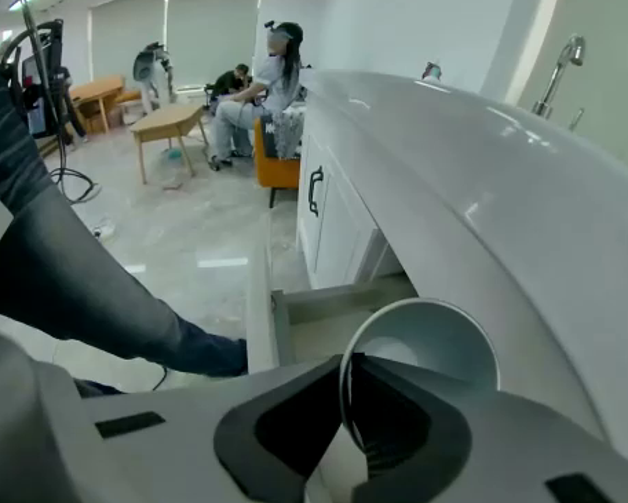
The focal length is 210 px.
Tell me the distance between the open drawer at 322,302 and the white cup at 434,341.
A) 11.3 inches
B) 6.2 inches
B
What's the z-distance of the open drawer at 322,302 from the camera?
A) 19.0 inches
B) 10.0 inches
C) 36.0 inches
B
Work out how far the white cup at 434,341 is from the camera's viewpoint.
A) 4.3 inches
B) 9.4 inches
A
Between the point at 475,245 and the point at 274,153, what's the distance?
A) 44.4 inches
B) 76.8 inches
A
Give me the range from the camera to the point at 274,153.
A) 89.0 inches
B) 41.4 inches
B
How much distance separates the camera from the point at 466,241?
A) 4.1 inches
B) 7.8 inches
A
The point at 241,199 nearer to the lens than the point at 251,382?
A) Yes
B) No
B
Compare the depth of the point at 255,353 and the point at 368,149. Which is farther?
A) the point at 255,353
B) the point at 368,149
B
